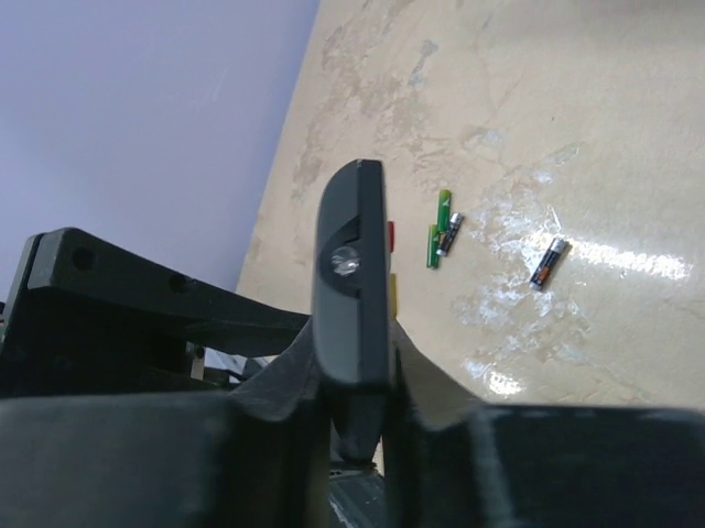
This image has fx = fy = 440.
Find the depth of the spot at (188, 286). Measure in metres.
0.162
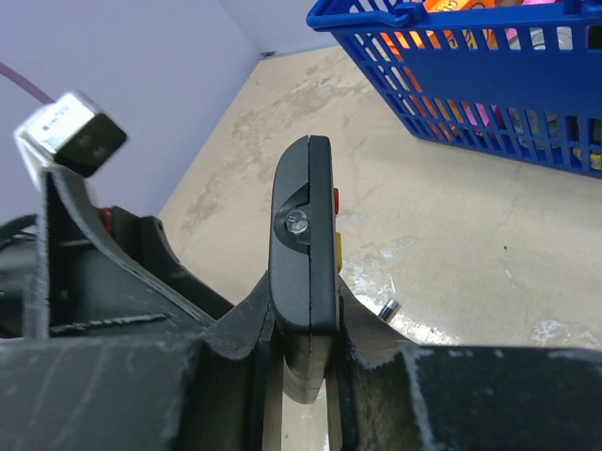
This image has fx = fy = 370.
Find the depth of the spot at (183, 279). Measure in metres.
0.273
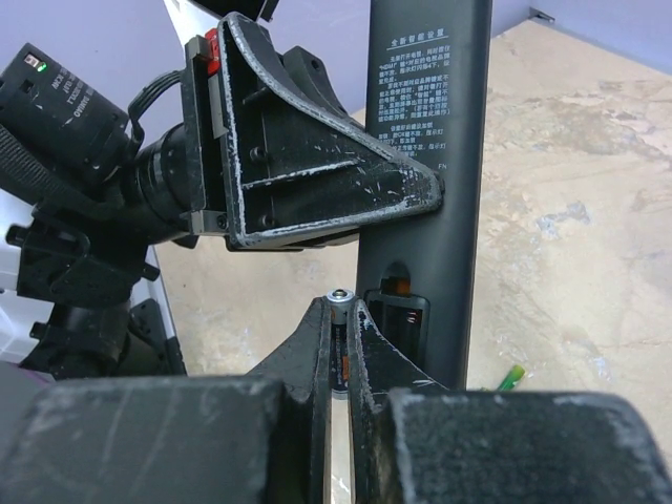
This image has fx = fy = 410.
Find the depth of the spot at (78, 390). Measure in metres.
0.034
